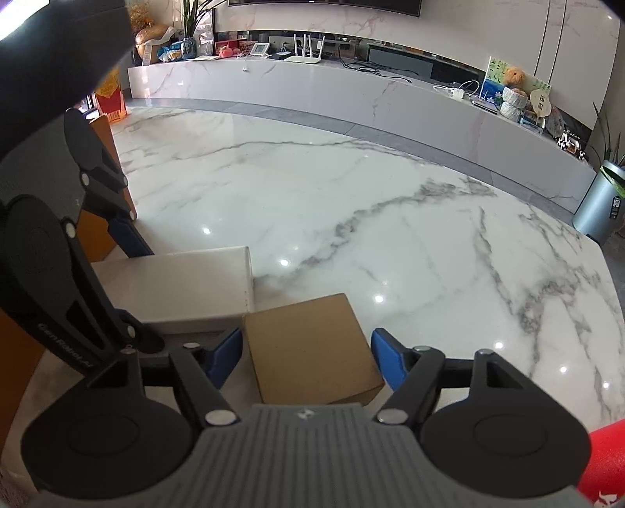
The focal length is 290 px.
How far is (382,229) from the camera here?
0.841 feet

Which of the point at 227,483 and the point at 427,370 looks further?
the point at 427,370

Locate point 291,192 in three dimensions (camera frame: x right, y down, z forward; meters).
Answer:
(-0.015, -0.075, 0.288)

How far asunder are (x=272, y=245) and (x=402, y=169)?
0.680ft

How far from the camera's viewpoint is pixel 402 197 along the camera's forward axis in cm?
29.2

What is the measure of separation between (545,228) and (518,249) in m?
0.096

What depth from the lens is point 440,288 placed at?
0.214 meters

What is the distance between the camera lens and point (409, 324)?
19.1 cm

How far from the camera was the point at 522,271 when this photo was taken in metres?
0.229

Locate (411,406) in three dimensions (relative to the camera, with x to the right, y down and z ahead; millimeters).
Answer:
(25, 33, 60)

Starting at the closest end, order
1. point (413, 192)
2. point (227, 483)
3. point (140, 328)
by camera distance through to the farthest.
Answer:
point (227, 483) < point (140, 328) < point (413, 192)

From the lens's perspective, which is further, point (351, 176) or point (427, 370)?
point (351, 176)

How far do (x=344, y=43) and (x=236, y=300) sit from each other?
72.93 inches

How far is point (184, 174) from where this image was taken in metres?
0.312

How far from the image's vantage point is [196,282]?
17.3cm

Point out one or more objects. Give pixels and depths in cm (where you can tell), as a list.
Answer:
- grey bin (598, 203)
- brown box (309, 347): 12.1 cm
- white box (172, 285): 17.0 cm

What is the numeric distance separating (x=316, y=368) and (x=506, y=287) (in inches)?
8.00

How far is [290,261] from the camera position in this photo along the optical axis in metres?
0.226
